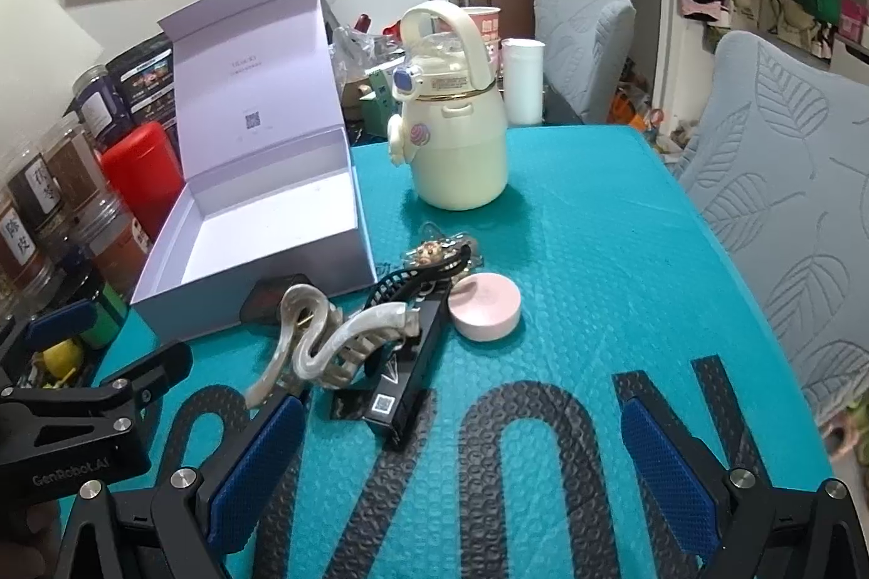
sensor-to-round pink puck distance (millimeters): 259
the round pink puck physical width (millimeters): 47
